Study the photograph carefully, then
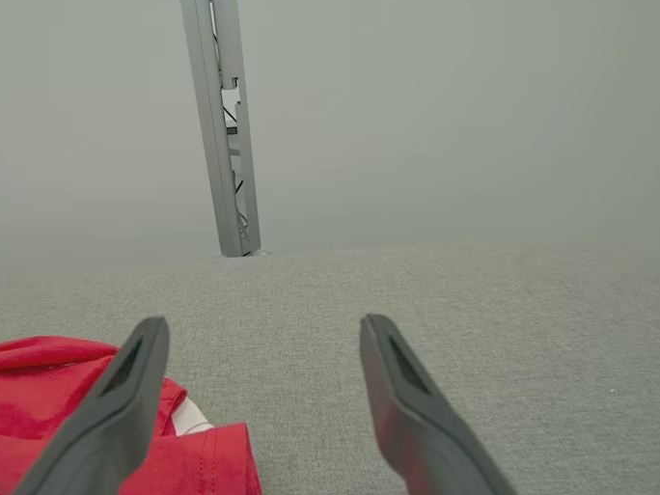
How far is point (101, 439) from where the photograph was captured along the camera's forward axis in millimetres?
68

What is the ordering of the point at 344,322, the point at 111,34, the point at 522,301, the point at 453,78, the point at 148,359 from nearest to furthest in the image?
1. the point at 148,359
2. the point at 344,322
3. the point at 522,301
4. the point at 111,34
5. the point at 453,78

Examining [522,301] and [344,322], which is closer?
[344,322]

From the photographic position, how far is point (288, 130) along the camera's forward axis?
697 millimetres

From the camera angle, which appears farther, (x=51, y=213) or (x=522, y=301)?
(x=51, y=213)

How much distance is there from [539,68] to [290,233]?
405mm

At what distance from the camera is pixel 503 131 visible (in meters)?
0.725

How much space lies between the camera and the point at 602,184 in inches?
30.34

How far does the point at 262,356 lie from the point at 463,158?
0.538m

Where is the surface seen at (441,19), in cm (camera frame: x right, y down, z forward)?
(13.9, -29.1, 65.9)

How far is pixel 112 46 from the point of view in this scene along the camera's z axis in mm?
619

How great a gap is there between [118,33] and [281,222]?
13.58 inches

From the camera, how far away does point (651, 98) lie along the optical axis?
0.724m

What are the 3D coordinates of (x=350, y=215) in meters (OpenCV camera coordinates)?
(0.029, -0.049, 0.758)

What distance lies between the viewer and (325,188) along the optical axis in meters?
0.737

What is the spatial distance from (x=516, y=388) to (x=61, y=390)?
0.244 m

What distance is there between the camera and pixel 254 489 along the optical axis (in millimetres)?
181

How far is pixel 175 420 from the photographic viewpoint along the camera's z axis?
0.228m

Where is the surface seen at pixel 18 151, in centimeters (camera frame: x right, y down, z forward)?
(-45.7, -14.5, 65.2)

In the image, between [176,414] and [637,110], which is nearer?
[176,414]

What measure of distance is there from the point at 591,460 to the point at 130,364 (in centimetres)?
22.8

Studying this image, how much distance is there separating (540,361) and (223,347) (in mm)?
194

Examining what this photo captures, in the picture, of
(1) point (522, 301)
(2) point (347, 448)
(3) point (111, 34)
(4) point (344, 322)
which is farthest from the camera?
(3) point (111, 34)
